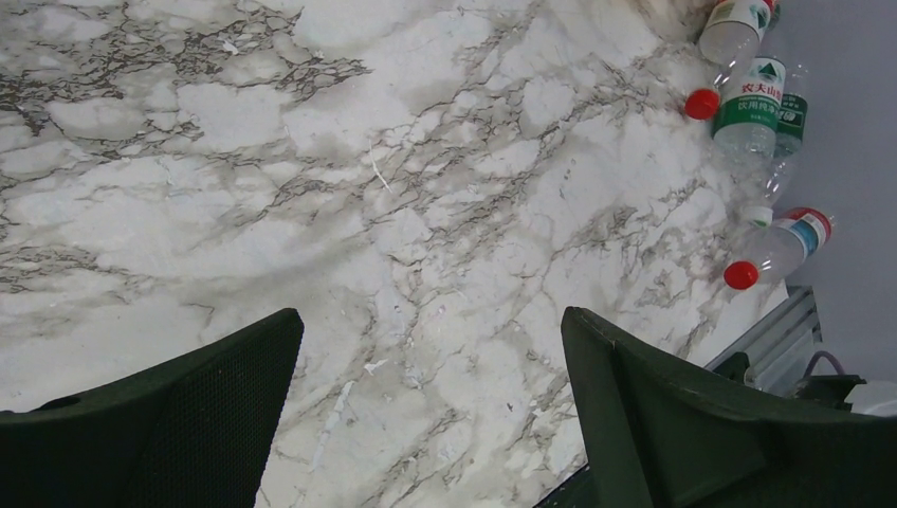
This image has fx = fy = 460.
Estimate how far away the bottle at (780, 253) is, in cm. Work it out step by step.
Real size ≈ 6.3 cm
Edge pixels: (764, 228), (793, 271)
Size in the image = √((793 − 764)² + (271 − 228)²) = 52 px
Distance from the camera = focal length × real size / size in the image = 460 × 6.3 / 52 = 55.7 cm
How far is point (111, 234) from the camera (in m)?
0.244
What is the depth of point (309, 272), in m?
0.300
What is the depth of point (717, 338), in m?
0.557
